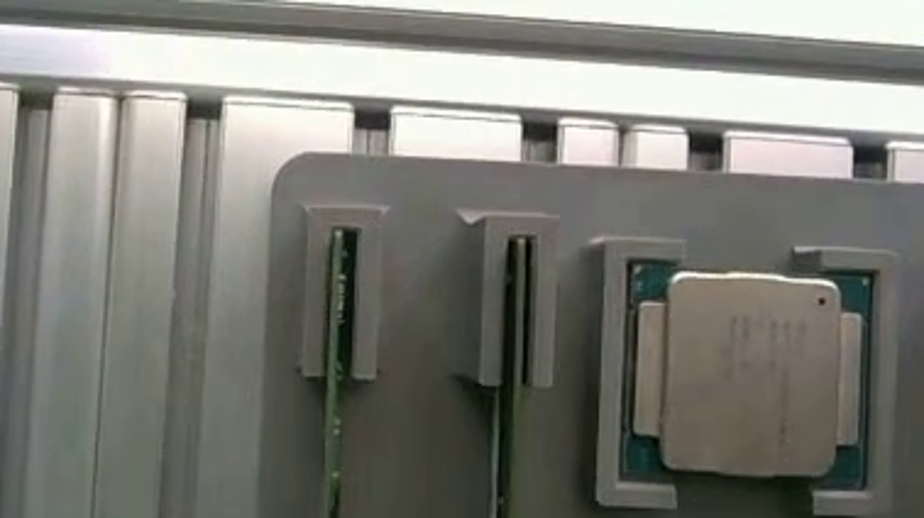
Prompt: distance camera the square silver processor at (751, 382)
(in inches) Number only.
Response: 8.1

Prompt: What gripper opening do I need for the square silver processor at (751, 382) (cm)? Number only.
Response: 3.8

